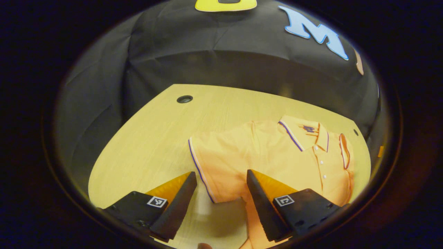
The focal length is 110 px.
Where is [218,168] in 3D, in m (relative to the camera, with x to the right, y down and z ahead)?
(-0.004, 0.079, 0.169)

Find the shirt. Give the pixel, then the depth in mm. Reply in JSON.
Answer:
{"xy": [276, 162], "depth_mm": 182}

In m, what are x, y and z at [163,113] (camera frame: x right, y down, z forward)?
(-0.174, -0.043, 0.297)

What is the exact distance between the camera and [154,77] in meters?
0.49

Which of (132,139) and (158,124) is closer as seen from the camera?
(132,139)

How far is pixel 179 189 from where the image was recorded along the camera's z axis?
94mm

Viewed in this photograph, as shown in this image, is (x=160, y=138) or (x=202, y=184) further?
(x=160, y=138)

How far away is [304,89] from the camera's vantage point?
14.94 inches

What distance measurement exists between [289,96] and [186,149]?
1.598ft

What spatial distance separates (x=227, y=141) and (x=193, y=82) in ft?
1.35

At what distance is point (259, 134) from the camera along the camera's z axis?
23.9cm

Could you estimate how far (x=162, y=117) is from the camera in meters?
0.28

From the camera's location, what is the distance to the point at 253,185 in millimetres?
108

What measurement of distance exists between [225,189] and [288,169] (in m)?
0.12

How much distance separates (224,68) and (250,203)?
0.50 m

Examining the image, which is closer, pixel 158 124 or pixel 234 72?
pixel 158 124

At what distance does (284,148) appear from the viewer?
20.9 cm

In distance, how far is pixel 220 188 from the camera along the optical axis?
5.63 inches
